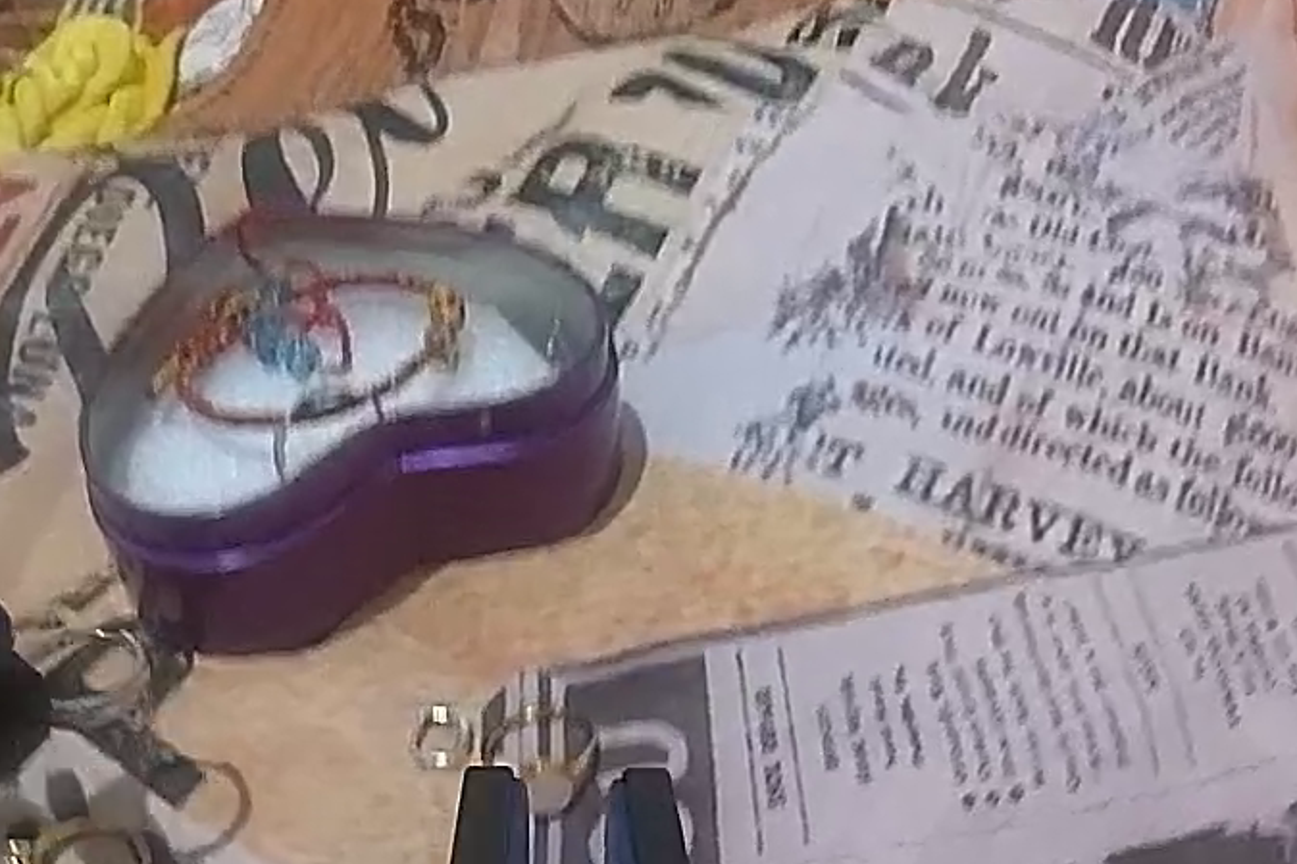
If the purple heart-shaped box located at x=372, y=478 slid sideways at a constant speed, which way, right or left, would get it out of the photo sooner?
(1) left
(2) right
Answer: (1)
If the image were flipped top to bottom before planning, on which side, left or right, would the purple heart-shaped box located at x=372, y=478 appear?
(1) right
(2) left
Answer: (2)
